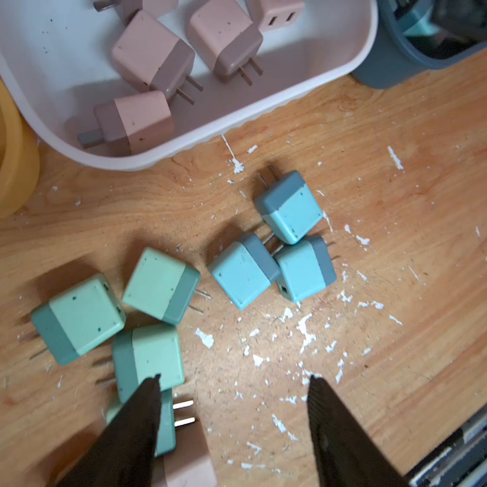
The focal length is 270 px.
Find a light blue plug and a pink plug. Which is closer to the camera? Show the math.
Light blue plug: at (289, 210), depth ≈ 22.4 cm
Pink plug: at (225, 36), depth ≈ 20.1 cm
Depths: 20.1 < 22.4
Closer: pink plug
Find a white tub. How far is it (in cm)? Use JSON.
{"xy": [49, 41], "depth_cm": 19.4}
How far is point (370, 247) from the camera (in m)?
0.278
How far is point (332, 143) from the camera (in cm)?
26.5
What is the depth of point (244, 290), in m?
0.214
